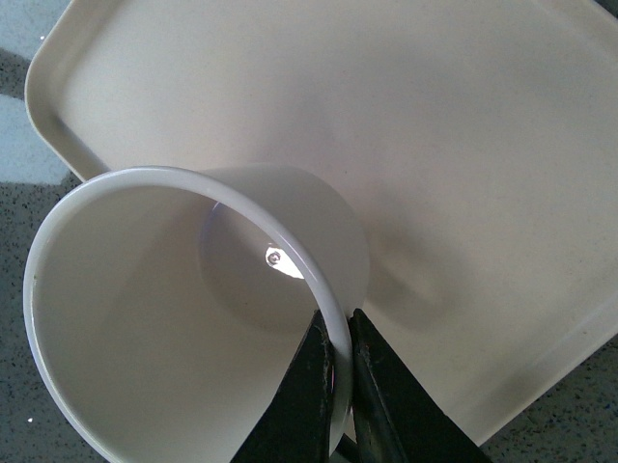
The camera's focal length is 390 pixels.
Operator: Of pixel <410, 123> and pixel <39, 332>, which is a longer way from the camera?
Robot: pixel <410, 123>
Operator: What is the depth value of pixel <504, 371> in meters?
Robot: 0.183 metres
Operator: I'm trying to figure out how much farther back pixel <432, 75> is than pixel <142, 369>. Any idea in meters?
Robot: 0.054 metres
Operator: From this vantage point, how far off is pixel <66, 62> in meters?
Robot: 0.214 metres
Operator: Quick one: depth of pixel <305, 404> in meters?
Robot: 0.066 metres
